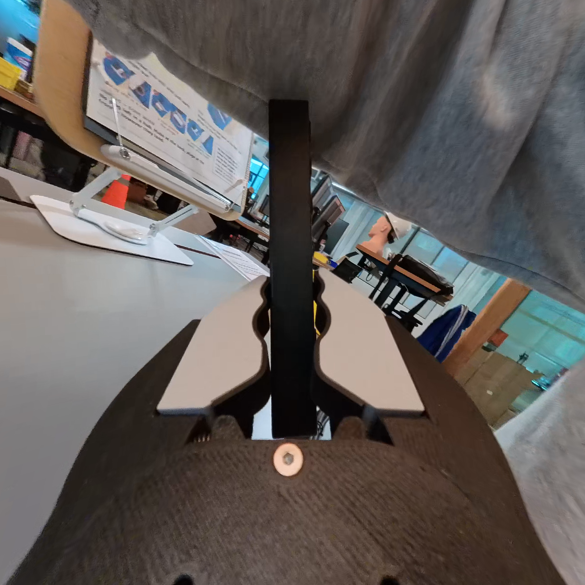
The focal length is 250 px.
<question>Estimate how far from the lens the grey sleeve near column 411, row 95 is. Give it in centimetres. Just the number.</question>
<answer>11.9</answer>
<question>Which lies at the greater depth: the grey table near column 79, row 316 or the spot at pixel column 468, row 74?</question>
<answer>grey table near column 79, row 316</answer>
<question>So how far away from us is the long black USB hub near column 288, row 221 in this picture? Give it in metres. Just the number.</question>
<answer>0.120</answer>
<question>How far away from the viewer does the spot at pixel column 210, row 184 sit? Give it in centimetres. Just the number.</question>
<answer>44.4</answer>
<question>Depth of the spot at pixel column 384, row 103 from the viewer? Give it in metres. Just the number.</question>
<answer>0.121</answer>
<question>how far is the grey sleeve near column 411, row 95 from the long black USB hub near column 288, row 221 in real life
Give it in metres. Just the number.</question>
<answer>0.085</answer>
